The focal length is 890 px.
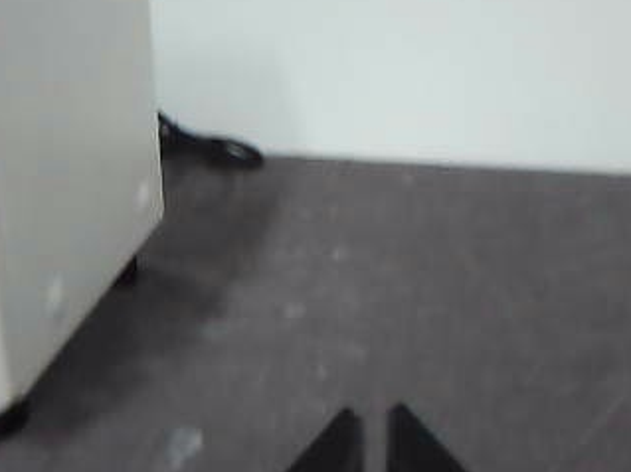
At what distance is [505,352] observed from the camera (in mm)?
458

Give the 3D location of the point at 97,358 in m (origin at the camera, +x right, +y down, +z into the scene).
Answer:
(-0.107, 0.060, 0.449)

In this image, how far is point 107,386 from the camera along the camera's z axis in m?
0.426

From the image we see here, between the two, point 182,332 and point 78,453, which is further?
point 182,332

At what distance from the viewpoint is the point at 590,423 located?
40.0cm

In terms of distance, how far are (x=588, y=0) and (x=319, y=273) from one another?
12.30 inches

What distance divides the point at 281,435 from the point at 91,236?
0.130 meters

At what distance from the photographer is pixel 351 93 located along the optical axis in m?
0.717

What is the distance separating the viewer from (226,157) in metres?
0.722

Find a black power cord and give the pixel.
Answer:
(206, 145)

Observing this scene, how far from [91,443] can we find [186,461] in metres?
0.043

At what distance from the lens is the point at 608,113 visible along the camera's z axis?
699mm

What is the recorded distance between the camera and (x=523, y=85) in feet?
2.290

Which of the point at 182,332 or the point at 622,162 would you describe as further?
the point at 622,162

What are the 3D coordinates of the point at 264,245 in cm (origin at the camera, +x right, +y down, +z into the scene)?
(-3.3, 0.6, 57.5)

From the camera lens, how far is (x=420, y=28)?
2.258ft

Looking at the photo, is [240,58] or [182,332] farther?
[240,58]

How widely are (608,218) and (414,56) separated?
7.76 inches
